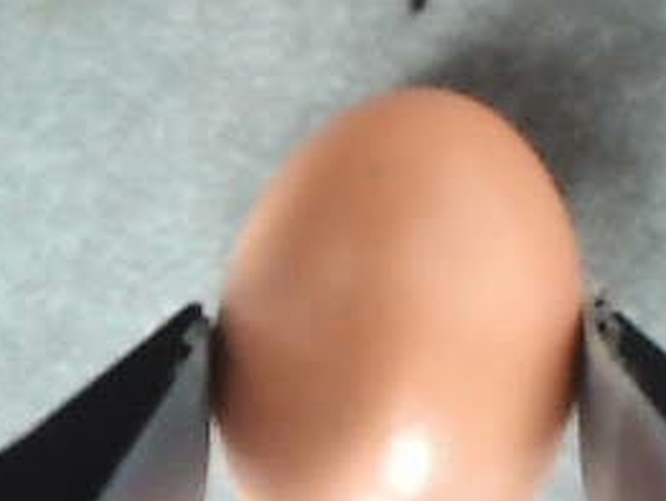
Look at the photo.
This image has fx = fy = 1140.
### depth of the point at (x=509, y=192)
No need to be exact. Answer in a sentence.
The point at (x=509, y=192) sits about 12 cm away.

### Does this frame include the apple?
no

